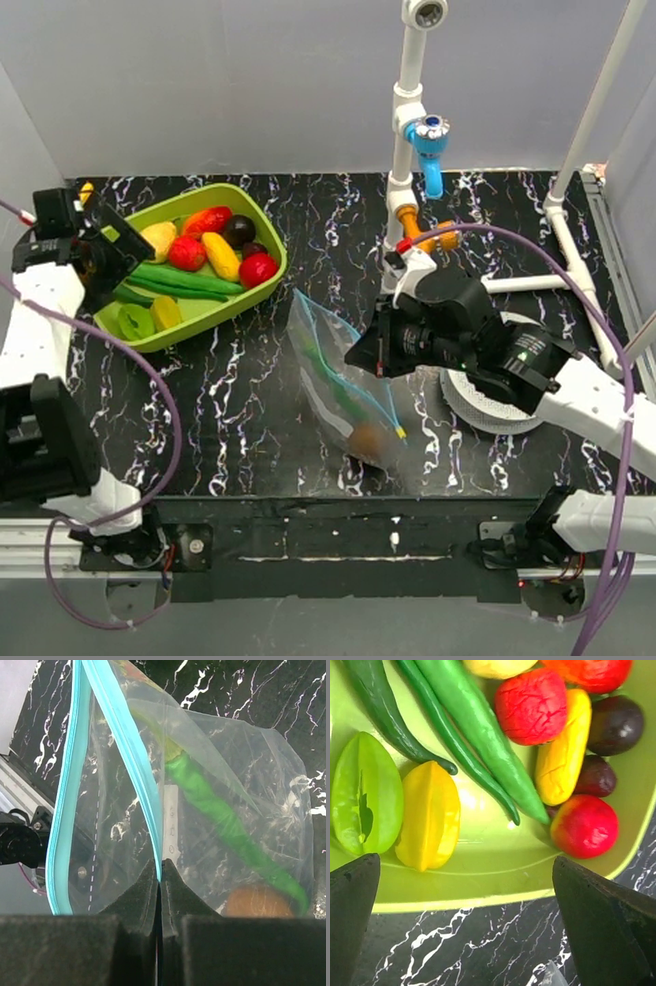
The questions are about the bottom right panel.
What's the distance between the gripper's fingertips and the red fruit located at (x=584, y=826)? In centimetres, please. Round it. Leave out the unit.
20
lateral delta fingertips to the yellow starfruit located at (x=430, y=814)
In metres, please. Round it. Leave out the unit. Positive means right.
-0.03
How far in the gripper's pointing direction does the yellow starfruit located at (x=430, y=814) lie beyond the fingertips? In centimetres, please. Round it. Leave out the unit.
8
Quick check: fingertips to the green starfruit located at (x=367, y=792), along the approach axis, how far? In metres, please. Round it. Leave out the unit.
0.08
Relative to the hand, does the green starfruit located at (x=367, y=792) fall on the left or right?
left
